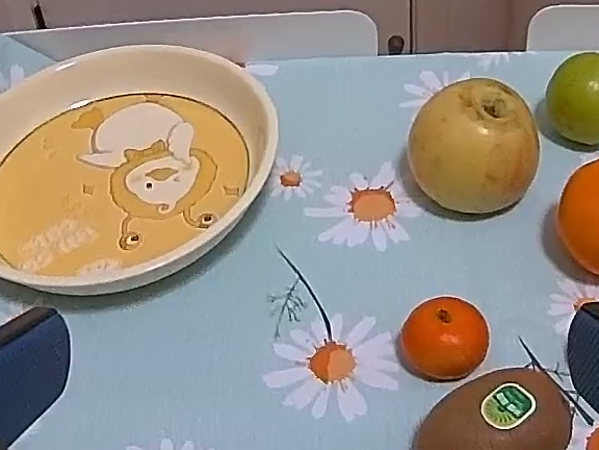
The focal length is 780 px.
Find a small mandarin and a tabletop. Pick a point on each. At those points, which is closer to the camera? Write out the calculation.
Small mandarin: pixel (443, 335), depth ~ 32.8 cm
Tabletop: pixel (226, 279), depth ~ 39.4 cm
Depths: 32.8 < 39.4
Closer to the camera: small mandarin
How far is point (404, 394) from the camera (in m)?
0.336
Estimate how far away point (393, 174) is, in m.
0.445
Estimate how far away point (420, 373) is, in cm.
34.4
